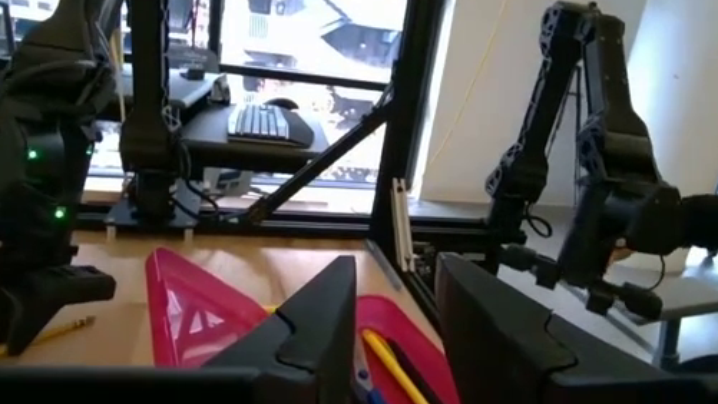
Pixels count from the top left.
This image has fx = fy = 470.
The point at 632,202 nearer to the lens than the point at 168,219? yes
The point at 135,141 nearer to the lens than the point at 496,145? yes
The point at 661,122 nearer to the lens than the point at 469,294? no
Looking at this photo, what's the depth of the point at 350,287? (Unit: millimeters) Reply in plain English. The camera sees the point at 350,287 at a depth of 88 mm.
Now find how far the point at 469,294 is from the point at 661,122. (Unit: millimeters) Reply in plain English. The vector from the point at 661,122 to the point at 469,294 has a length of 3522 mm.
